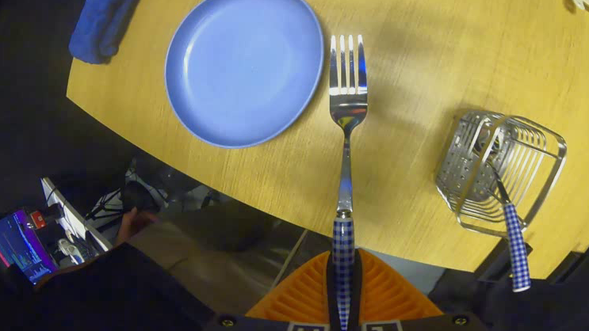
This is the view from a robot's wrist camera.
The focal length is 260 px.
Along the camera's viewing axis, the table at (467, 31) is 19.4 centimeters out.
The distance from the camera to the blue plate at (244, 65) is 27.3 centimeters.
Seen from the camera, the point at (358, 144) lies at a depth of 26.4 centimeters.
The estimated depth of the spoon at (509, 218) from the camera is 15.2 centimeters.
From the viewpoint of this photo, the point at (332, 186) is 28.2 centimeters away.
